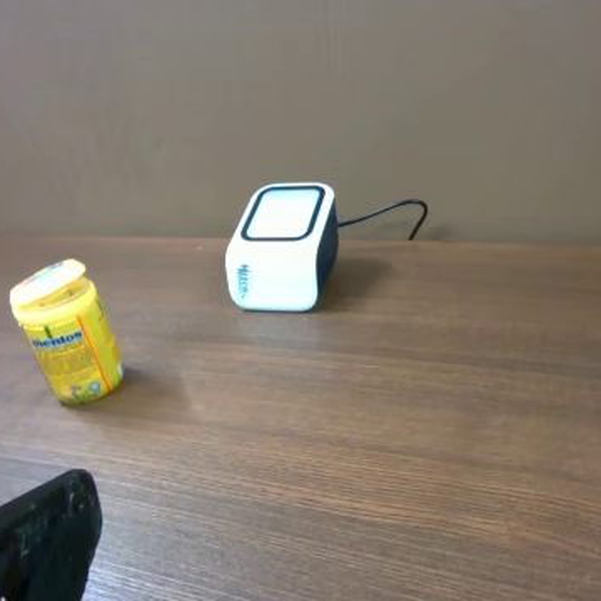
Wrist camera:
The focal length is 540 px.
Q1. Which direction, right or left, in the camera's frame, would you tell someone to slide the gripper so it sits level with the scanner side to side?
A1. Left

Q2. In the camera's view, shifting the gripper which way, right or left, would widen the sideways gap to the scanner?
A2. Right

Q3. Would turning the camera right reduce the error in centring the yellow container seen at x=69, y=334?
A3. No

